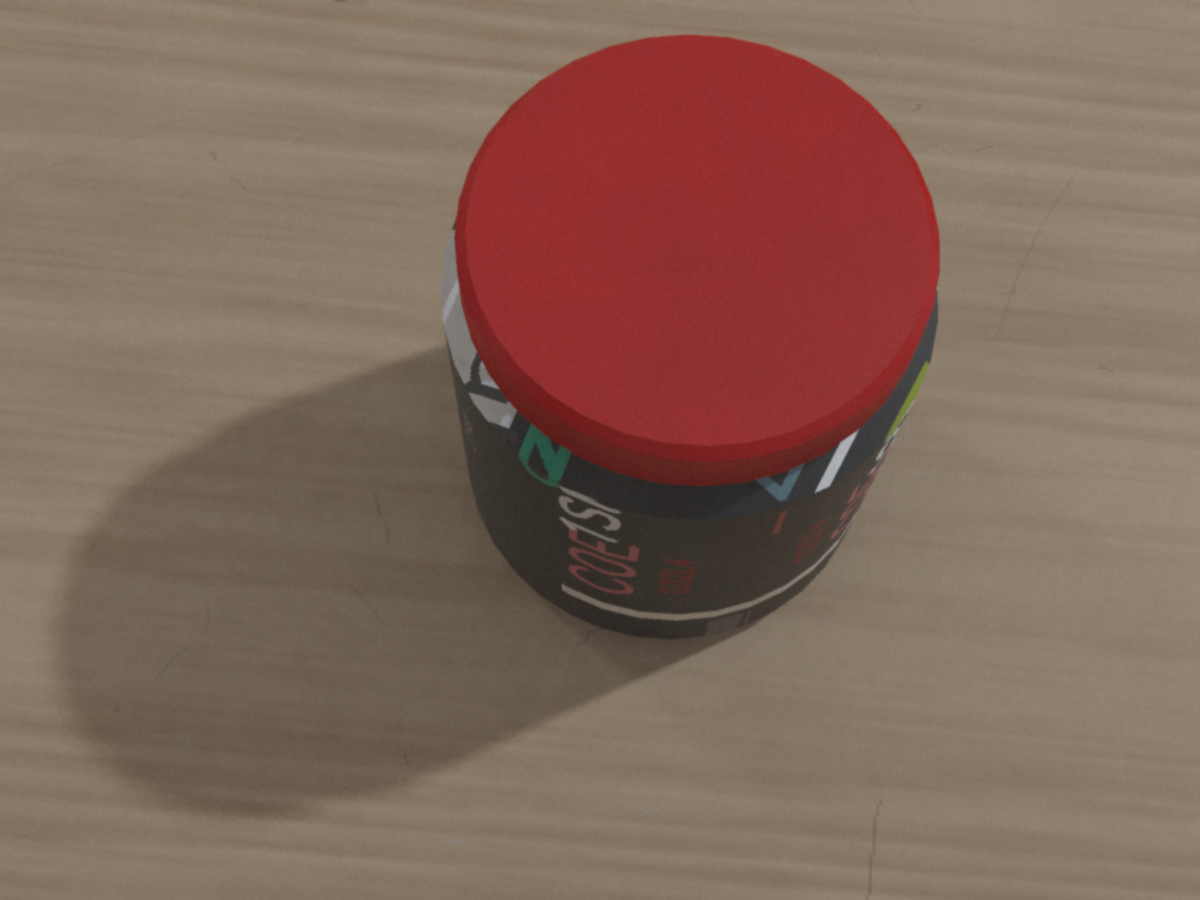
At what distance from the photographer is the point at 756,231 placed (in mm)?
263

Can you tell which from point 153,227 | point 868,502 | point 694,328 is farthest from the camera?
point 153,227

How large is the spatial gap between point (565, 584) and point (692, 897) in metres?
0.070

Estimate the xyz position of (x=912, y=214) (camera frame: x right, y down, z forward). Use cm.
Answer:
(5.3, -4.0, 26.5)

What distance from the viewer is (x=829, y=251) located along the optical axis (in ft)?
0.858

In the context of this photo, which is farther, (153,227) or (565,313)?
(153,227)

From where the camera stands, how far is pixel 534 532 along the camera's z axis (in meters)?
0.302

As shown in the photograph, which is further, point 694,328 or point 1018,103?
point 1018,103

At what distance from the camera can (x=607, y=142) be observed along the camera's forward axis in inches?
10.58

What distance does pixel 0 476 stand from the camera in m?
0.355

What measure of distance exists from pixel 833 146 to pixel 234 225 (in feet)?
0.560

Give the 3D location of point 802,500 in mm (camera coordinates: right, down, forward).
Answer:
(35, 9, 267)

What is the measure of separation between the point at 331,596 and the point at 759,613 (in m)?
0.095

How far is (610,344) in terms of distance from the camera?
254mm

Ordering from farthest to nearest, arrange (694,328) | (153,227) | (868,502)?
1. (153,227)
2. (868,502)
3. (694,328)

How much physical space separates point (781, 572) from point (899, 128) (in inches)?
5.56

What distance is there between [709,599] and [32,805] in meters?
0.149

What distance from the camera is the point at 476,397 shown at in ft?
0.890

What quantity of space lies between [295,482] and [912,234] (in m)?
0.159

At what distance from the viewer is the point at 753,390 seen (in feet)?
0.826

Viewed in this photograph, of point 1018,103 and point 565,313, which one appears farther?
point 1018,103

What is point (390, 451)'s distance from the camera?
0.359m

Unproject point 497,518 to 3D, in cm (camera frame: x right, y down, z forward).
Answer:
(-2.1, 1.4, 32.1)
